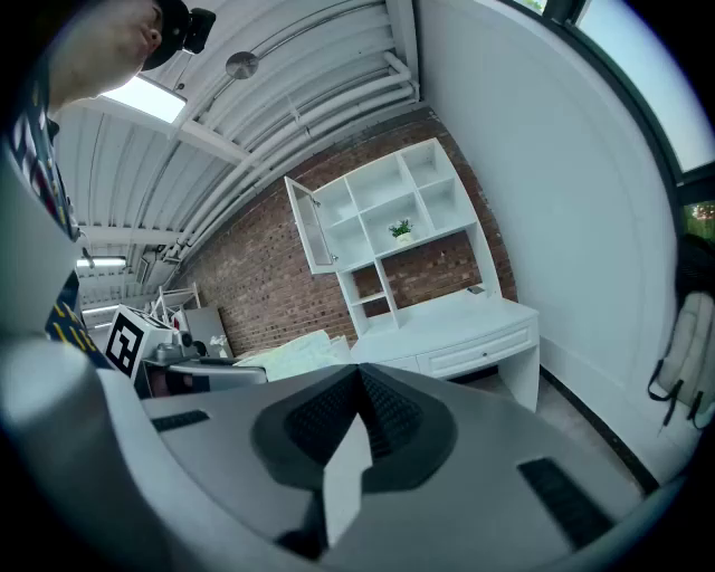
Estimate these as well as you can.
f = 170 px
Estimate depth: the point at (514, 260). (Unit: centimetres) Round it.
around 102 centimetres

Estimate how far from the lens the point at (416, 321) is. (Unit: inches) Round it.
around 44 inches

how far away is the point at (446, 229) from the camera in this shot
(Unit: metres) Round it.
around 0.96 metres

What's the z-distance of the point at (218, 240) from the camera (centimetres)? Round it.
around 207 centimetres

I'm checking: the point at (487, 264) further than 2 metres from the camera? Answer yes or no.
no

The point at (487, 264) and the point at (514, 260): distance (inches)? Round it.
around 15 inches

